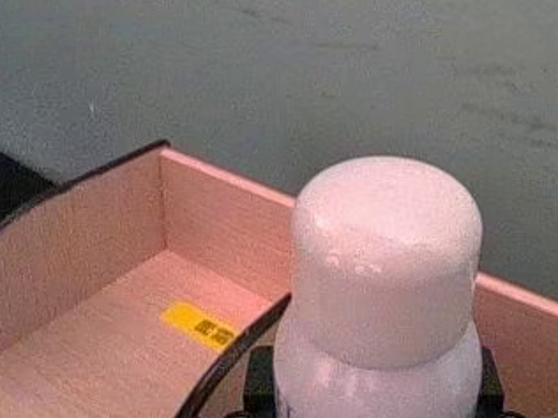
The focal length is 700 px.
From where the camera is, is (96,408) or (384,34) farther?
(384,34)

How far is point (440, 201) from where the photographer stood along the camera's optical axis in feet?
0.380

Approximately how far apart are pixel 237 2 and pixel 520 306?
22.4cm

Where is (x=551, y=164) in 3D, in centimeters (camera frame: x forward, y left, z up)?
(28.7, -11.6, 1.9)

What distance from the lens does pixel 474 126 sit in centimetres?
30.4

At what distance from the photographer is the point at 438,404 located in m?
0.125

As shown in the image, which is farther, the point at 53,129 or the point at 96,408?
the point at 53,129

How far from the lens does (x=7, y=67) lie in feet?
1.833

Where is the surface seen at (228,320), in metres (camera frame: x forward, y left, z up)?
(0.301, 0.021, -0.046)

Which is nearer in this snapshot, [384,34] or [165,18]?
[384,34]

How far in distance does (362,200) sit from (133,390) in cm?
18.0

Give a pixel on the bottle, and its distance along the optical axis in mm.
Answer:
(378, 330), 115 mm

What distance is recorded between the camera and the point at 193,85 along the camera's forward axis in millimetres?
419

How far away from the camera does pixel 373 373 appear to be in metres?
0.122

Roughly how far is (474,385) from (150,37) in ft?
1.135

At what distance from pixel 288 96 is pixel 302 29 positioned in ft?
0.132

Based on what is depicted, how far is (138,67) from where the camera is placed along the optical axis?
0.447 meters

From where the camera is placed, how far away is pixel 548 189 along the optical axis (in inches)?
11.55
